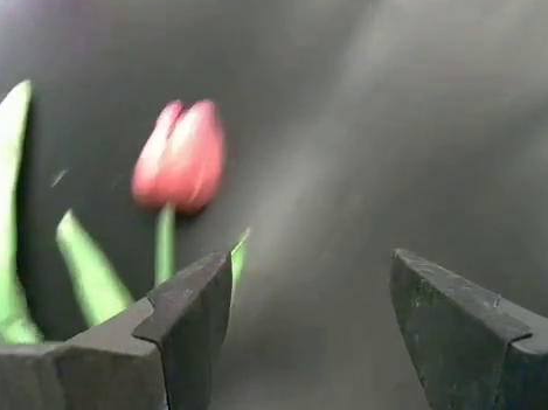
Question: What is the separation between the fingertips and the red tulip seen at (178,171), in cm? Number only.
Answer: 7.6

